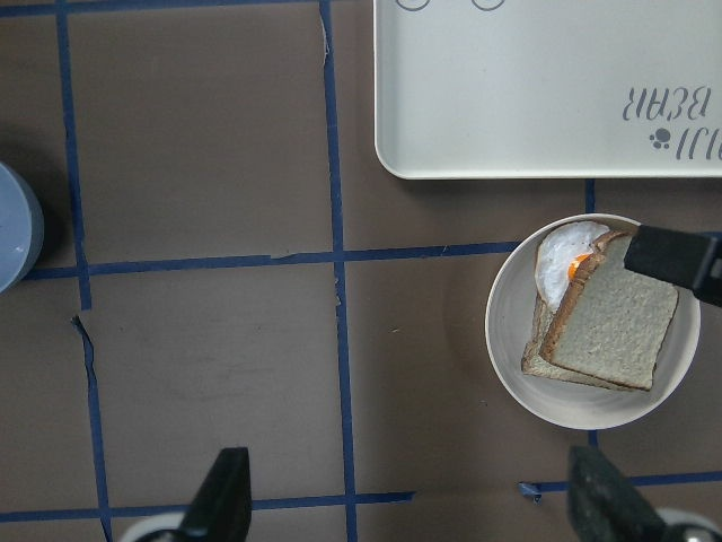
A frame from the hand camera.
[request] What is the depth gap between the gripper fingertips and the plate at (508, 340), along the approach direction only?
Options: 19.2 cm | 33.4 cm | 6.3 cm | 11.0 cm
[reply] 33.4 cm
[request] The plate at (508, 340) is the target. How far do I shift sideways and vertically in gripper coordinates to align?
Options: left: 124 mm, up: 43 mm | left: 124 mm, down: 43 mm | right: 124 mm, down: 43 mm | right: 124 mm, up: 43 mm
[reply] right: 124 mm, down: 43 mm
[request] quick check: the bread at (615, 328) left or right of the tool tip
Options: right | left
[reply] right
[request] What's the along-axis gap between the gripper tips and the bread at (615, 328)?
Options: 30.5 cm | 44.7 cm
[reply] 30.5 cm
